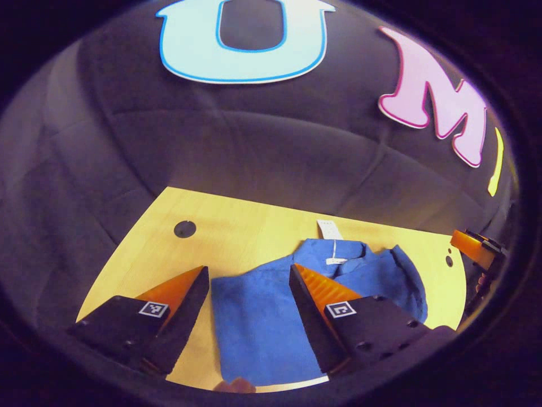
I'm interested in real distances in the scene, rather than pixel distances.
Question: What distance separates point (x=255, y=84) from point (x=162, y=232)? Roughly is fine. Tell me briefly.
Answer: About 17 inches apart.

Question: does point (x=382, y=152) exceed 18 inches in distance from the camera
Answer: No.

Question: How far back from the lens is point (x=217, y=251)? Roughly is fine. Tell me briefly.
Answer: About 15 inches from the camera.

